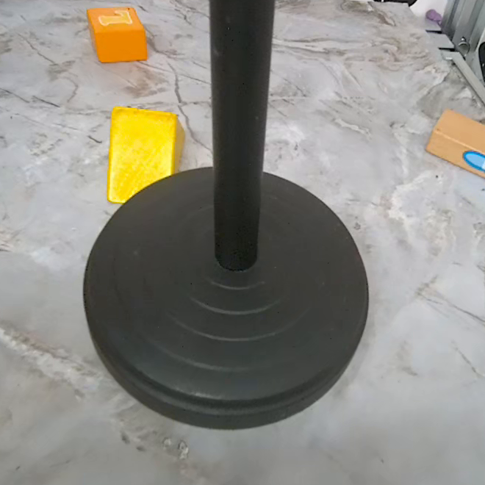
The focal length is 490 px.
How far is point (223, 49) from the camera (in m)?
0.12
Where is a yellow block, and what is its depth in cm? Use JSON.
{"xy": [145, 136], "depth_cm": 23.0}
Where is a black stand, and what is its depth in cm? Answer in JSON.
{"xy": [223, 276], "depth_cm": 18.7}
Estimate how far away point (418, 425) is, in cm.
18.7
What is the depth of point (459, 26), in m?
0.45
